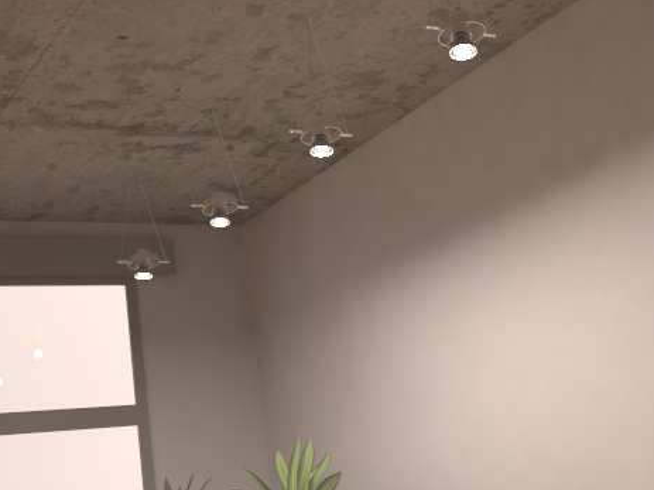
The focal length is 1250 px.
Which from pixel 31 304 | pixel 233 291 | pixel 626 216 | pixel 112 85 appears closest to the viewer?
pixel 626 216

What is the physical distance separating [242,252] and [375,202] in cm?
134

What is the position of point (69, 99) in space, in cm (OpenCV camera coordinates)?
(-92, -52, 465)

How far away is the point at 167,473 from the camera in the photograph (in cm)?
607

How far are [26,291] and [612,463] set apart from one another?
10.1ft

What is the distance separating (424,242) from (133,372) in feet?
5.91

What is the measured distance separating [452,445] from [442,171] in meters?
1.09

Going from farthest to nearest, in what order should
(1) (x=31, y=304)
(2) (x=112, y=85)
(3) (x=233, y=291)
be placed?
(3) (x=233, y=291) → (1) (x=31, y=304) → (2) (x=112, y=85)

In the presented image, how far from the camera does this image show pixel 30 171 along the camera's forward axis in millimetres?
5388

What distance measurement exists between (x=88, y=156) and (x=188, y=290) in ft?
4.21

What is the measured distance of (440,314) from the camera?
4964mm

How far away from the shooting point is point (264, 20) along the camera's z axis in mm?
4150

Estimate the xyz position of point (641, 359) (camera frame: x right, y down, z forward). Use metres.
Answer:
(1.01, 0.37, 3.93)

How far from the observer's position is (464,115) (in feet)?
15.9

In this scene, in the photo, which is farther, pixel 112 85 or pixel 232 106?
pixel 232 106

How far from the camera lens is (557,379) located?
4306 millimetres

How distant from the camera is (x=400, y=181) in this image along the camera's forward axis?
5.24m

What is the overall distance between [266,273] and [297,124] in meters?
1.36

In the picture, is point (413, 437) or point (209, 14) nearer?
point (209, 14)

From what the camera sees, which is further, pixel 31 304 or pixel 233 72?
pixel 31 304

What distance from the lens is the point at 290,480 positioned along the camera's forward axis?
4585 mm

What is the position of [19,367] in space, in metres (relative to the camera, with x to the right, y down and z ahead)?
(-1.40, 0.56, 5.88)

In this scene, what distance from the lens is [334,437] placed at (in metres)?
5.72
